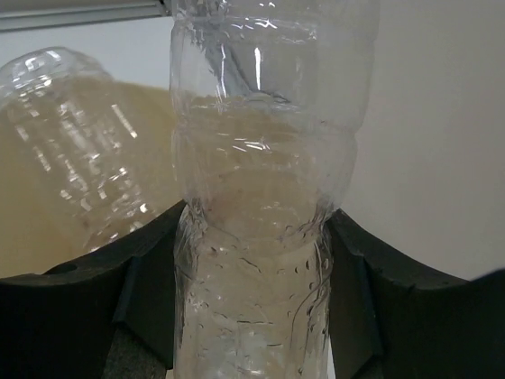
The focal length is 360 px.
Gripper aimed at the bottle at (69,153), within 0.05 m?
No.
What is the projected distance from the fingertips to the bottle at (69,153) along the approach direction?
3.5 cm.
